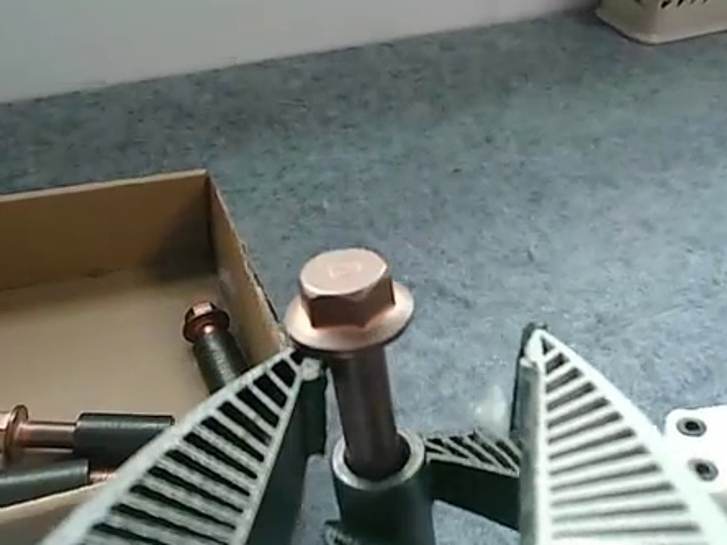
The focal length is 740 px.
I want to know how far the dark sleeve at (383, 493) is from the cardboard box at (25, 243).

24.9 centimetres

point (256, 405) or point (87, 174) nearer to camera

Point (256, 405)

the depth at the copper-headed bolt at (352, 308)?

11.3 centimetres

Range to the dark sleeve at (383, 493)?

13.6 centimetres

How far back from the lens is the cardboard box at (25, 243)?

32.6 centimetres

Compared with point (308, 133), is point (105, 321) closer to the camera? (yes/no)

Yes

